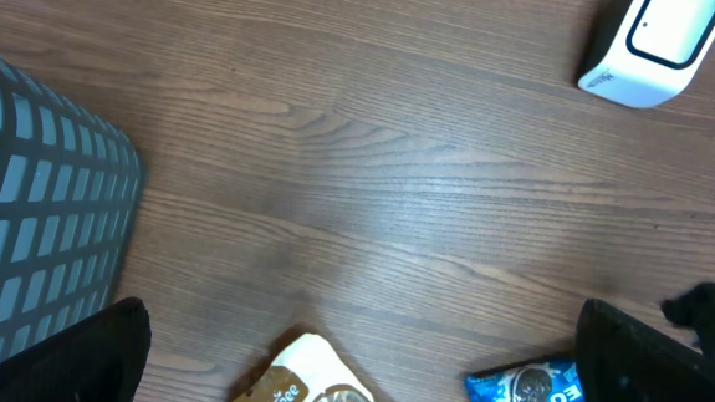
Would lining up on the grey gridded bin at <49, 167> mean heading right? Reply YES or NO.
NO
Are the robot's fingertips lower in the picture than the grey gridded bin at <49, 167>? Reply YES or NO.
YES
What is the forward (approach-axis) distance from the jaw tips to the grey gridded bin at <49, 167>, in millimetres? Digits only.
146
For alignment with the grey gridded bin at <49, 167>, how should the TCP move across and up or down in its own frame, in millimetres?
left 183, down 27
